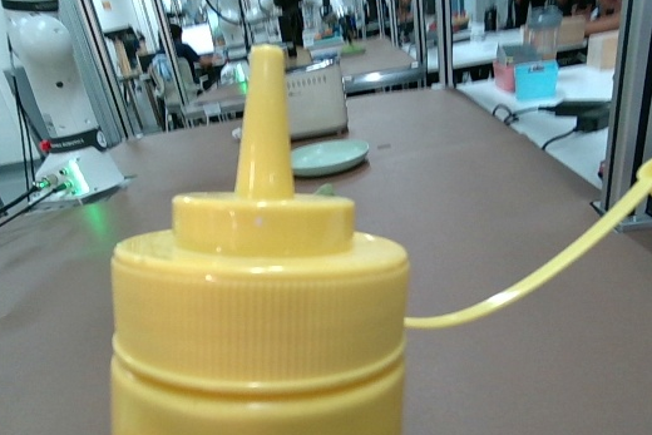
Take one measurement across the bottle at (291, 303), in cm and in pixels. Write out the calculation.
Actual span ≈ 5.2 cm
Edges: (114, 303), (404, 303)
Span in pixels = 404 - 114 = 290 px
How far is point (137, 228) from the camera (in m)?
0.902
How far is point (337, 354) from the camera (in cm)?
7.7
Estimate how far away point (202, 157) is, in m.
1.335
